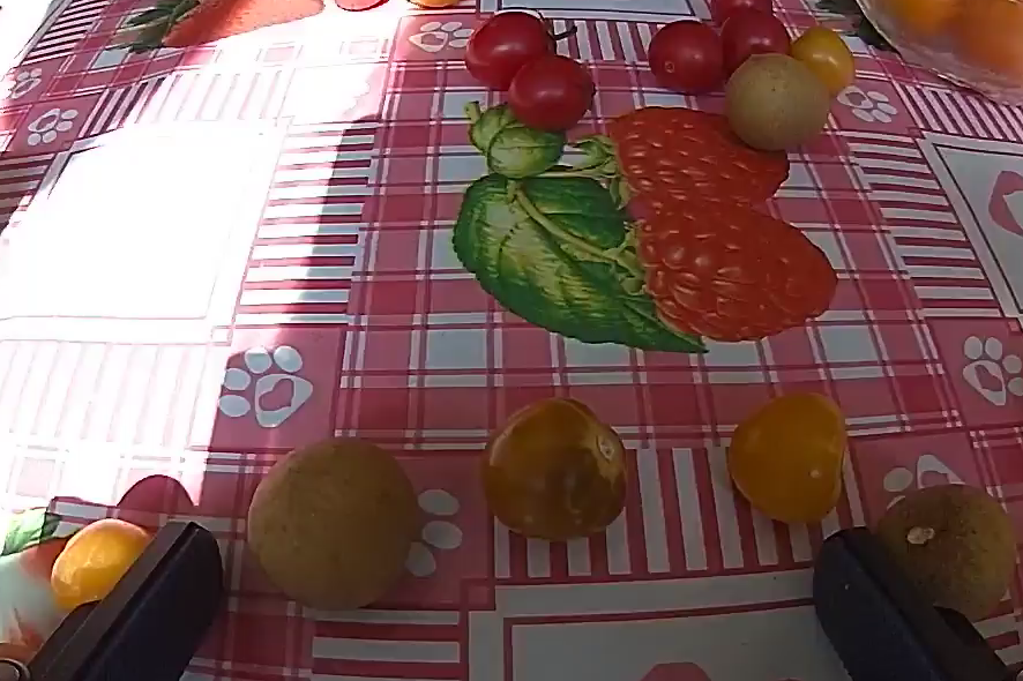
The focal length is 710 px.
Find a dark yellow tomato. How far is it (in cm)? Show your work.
Pixel: (555, 466)
Edge pixels: (482, 470), (626, 470)
Apparent size = 626 - 482 = 144 px
Physical size: about 2.2 cm
Distance = focal length * physical size / apparent size = 710 * 2.2 / 144 = 10.8 cm
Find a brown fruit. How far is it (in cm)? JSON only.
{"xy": [331, 518], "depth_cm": 9.5}
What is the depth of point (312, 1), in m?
0.216
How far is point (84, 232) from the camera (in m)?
0.155
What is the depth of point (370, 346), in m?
0.136
